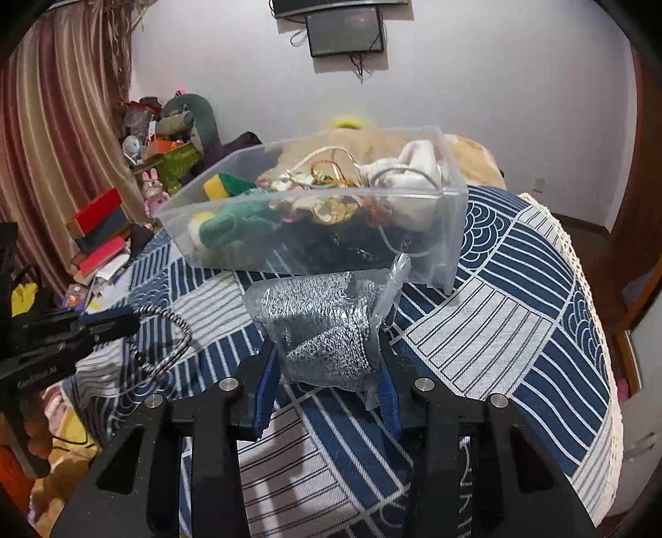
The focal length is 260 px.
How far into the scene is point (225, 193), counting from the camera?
245 mm.
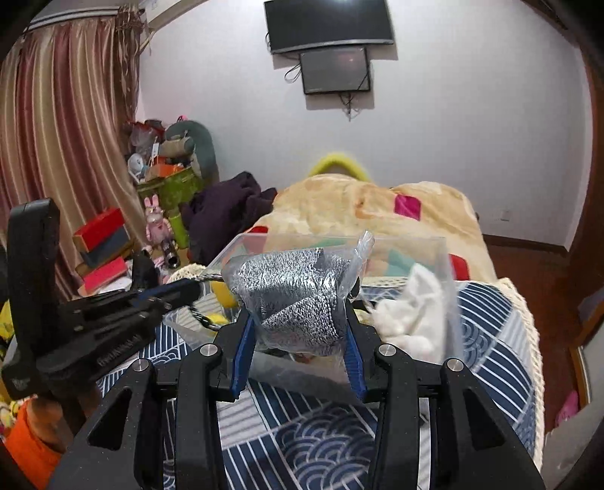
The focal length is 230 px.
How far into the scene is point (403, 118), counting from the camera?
1106 mm.
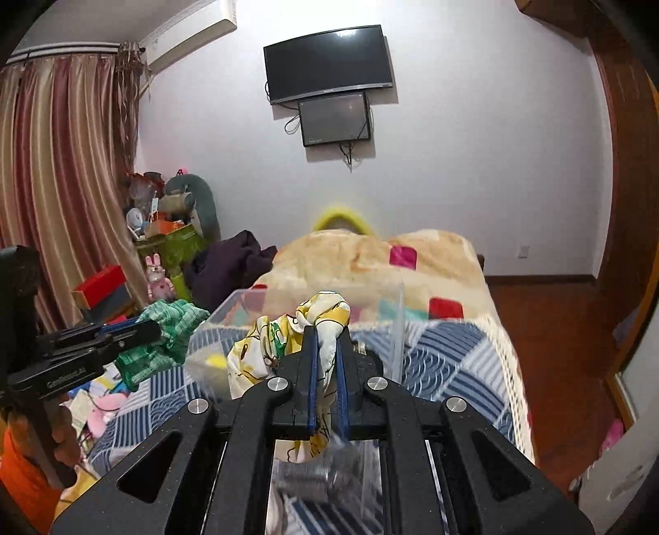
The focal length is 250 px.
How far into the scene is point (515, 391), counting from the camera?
193 mm.
